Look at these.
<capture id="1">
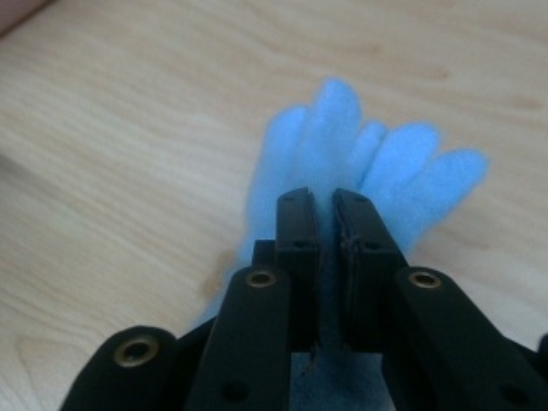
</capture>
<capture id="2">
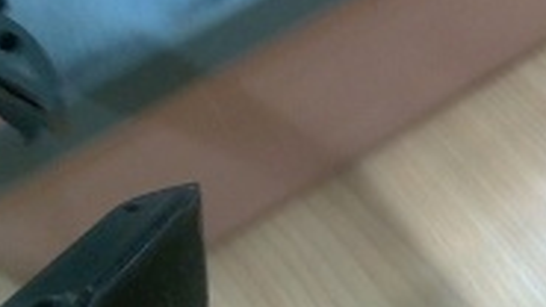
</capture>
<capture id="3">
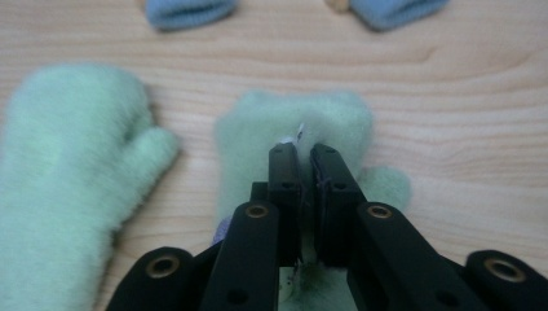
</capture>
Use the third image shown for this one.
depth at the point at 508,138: 138 mm
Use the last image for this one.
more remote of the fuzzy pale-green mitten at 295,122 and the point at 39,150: the point at 39,150
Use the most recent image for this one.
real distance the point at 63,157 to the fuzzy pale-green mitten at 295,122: 103 mm
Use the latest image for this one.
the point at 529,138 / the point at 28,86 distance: 246 mm
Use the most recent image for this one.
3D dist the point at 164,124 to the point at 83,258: 73 mm
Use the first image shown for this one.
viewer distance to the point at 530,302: 145 mm
